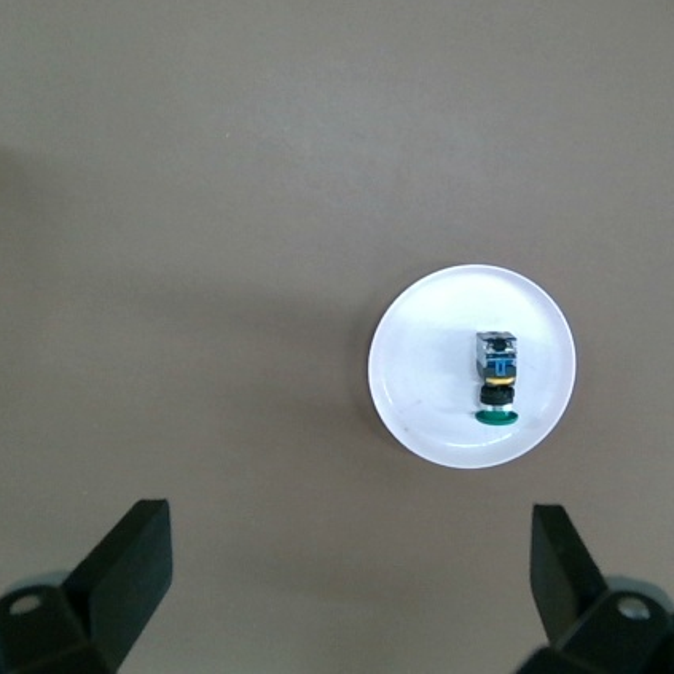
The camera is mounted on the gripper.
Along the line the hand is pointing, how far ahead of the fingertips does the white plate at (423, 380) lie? 38.6 centimetres
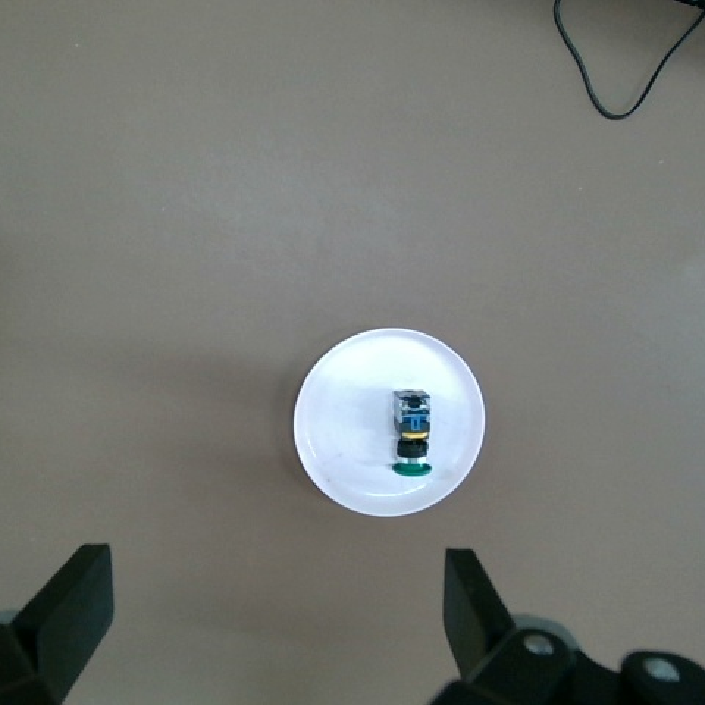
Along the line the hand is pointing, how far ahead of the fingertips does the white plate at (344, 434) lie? 38.5 centimetres
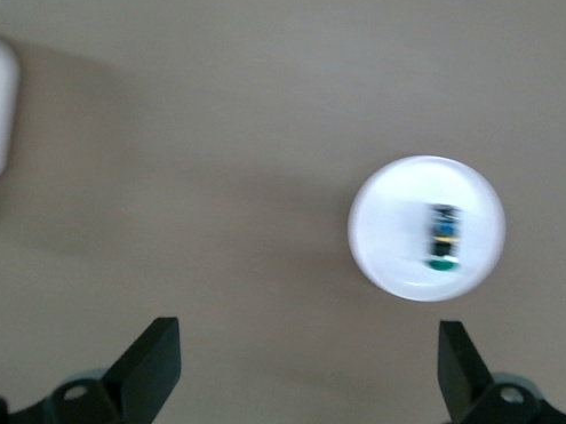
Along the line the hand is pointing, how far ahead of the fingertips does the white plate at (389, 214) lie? 39.2 centimetres
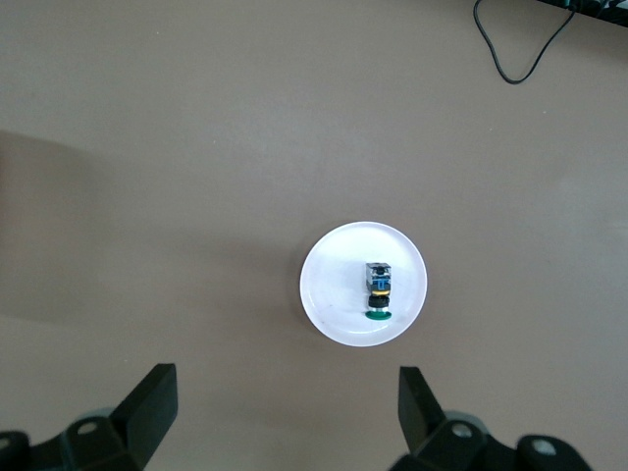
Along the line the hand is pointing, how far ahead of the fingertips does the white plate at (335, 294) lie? 38.8 centimetres
